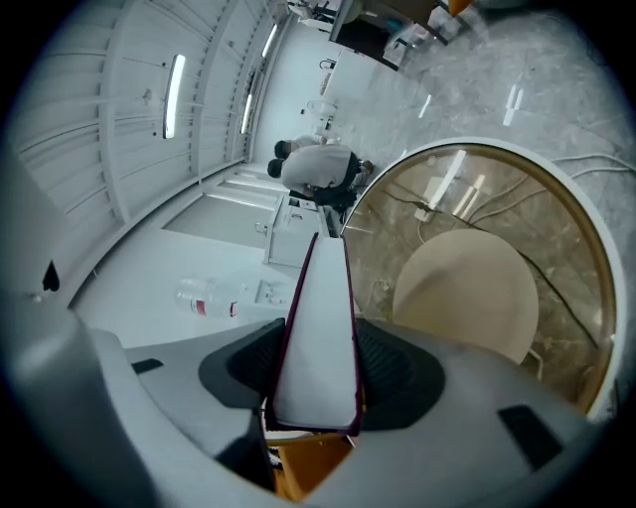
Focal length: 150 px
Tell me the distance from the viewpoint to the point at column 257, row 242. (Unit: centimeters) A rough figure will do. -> 218 centimeters.
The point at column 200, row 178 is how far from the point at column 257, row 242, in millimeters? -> 2468 millimeters.
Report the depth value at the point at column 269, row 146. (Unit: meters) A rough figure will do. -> 4.83 meters.
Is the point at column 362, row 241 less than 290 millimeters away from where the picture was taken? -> No.
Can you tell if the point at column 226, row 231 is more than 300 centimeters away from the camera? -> No.
